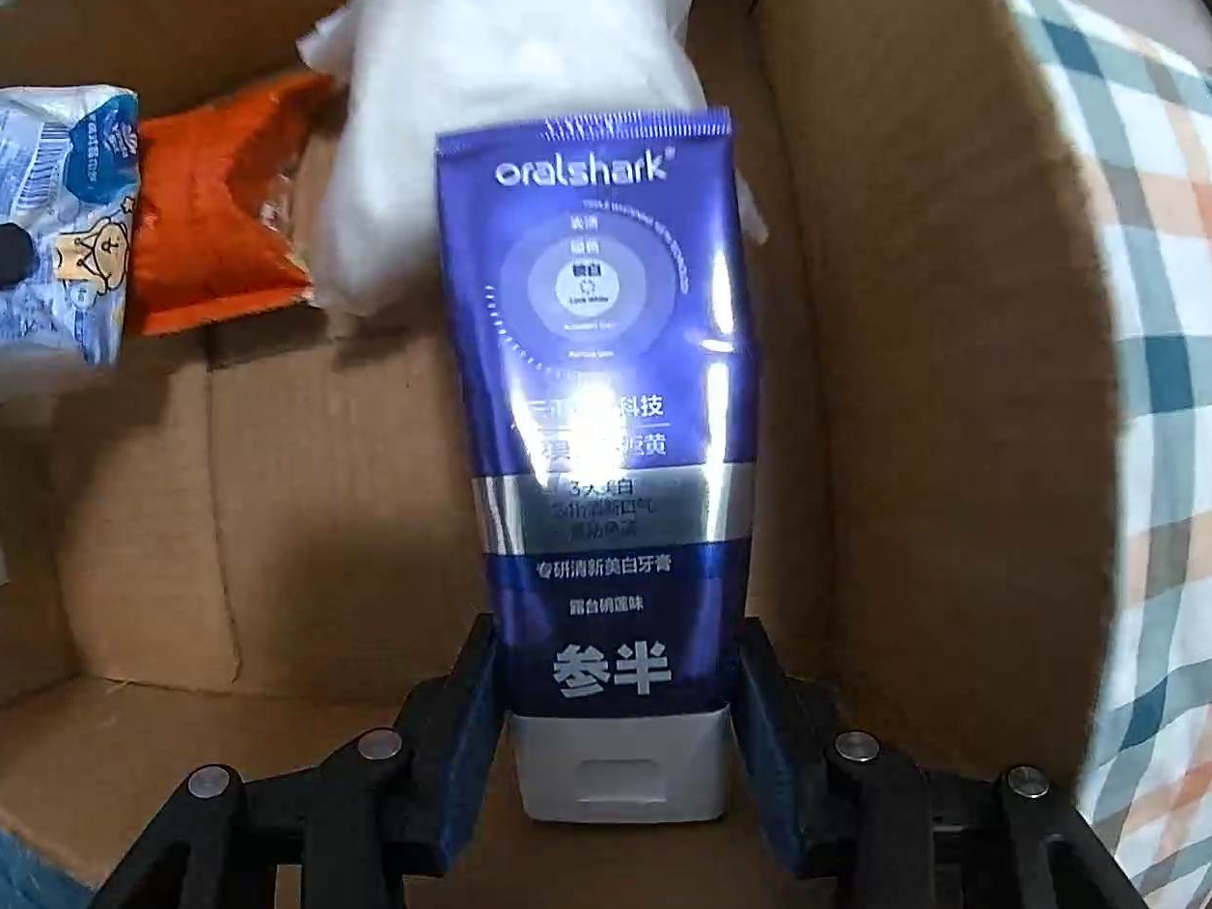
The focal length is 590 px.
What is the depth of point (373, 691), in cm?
18.8
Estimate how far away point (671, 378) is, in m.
0.092
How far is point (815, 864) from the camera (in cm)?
6.2
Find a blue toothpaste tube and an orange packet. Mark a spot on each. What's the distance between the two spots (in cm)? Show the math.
Blue toothpaste tube: at (602, 402), depth: about 9.3 cm
Orange packet: at (221, 209), depth: about 13.1 cm
Offset across the image: about 13.2 cm
Depth offset = 13.1 - 9.3 = 3.8 cm
Total distance = sqrt(offset across the image^2 + depth offset^2) = sqrt(13.2^2 + 3.8^2) = 13.7 cm
